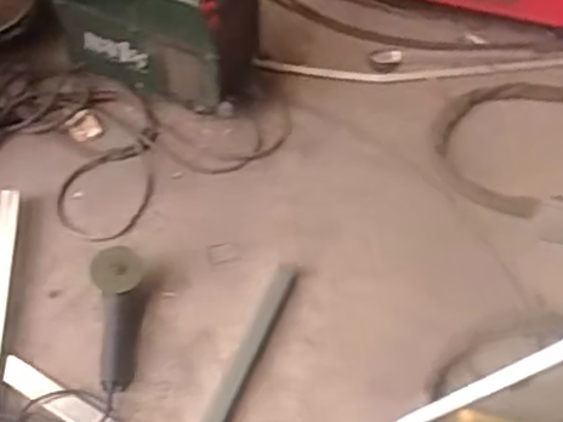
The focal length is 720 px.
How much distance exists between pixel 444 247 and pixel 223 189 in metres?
0.600

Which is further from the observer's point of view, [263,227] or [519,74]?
[519,74]

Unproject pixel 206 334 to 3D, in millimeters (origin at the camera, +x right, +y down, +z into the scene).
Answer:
(-168, 278, 1619)

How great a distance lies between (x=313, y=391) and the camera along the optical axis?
1.552 metres

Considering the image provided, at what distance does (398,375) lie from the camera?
5.217 feet

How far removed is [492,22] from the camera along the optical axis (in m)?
2.264

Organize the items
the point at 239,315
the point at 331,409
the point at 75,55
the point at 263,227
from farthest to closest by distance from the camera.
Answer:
the point at 75,55 → the point at 263,227 → the point at 239,315 → the point at 331,409

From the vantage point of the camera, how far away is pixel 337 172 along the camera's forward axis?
6.624 feet

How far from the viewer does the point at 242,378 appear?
1.575 m

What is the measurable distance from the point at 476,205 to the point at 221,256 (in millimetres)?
683

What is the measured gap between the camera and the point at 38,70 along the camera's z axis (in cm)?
209.5

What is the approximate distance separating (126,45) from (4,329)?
0.845 meters

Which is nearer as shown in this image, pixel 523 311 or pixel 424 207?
pixel 523 311

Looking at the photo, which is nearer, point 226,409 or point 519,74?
point 226,409

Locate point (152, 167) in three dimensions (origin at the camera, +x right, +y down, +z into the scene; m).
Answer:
(-0.347, -0.115, 1.939)

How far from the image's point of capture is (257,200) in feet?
6.291

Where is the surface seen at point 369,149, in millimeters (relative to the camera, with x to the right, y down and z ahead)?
(250, -173, 2056)

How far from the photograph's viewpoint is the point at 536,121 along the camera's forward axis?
1954mm

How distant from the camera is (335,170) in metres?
2.024

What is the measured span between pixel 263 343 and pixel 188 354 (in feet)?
0.558

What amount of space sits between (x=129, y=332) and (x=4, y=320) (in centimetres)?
32.0

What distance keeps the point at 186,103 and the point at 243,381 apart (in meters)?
0.916

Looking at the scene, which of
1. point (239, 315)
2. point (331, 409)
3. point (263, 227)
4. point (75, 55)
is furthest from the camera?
point (75, 55)
